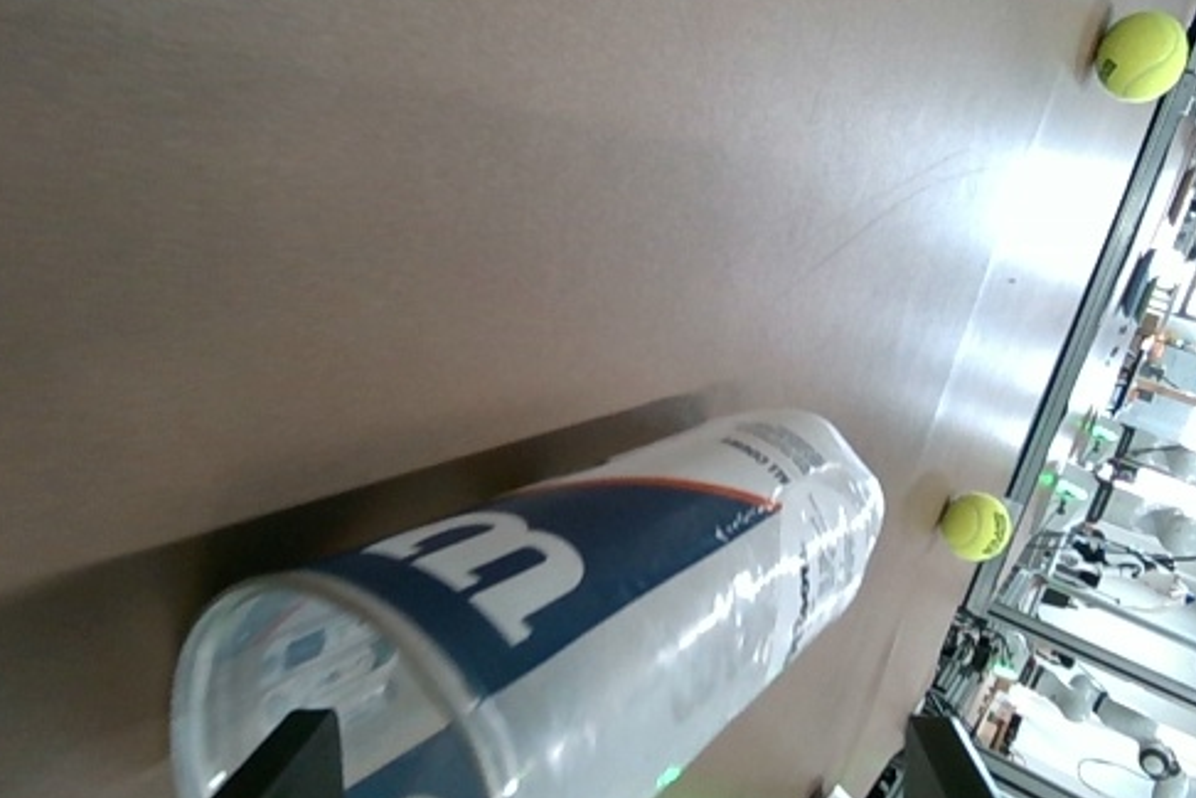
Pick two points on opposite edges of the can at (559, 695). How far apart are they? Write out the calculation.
Real span ≈ 7.6 cm
Opposite edges: (401, 533), (656, 794)
Span in the image = sqrt((656 - 401)^2 + (794 - 533)^2) = 365 px
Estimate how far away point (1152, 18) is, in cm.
75.0
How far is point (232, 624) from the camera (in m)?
0.168
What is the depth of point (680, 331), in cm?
30.7
